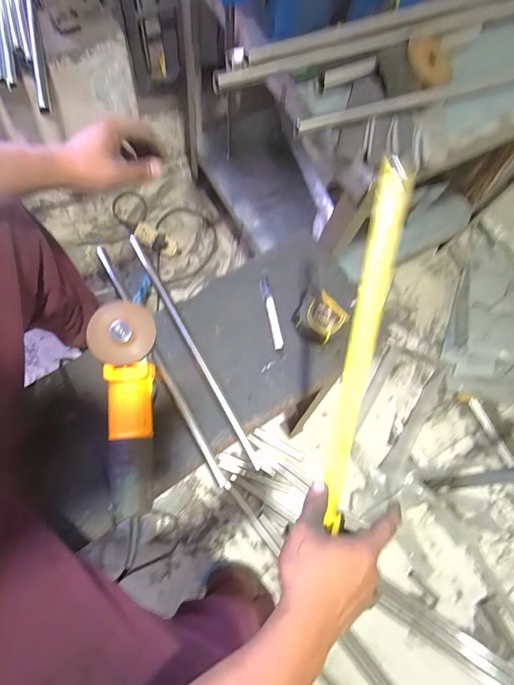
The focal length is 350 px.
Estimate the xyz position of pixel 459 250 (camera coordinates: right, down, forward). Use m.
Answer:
(0.616, -0.276, 1.181)

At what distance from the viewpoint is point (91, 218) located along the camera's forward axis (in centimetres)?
105.0

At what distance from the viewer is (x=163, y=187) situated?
44.15 inches

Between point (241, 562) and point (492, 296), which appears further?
point (492, 296)

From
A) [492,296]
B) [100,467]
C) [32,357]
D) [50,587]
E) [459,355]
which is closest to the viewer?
[50,587]

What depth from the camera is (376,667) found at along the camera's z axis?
29.41 inches

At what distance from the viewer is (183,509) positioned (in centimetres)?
82.6

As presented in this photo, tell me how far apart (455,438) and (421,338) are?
29.2 cm

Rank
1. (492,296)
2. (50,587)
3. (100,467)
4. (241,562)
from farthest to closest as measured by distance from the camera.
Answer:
(492,296)
(241,562)
(100,467)
(50,587)

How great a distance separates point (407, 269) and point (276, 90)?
70.0cm

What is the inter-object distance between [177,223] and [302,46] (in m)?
0.678

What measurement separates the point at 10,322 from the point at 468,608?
1.133 meters

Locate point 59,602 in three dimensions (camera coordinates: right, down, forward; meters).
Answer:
(-0.197, 0.259, 0.304)

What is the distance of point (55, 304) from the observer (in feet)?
1.970

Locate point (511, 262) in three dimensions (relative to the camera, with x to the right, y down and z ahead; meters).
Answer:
(0.756, -0.230, 1.156)

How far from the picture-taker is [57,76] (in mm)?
809

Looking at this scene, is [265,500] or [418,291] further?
[418,291]

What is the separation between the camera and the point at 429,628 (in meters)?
0.791

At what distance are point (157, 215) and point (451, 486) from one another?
1.103 meters

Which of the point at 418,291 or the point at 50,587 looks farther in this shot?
the point at 418,291

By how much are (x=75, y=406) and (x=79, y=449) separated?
0.065m

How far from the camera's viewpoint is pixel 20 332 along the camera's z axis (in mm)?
490

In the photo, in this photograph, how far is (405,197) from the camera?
0.385 m
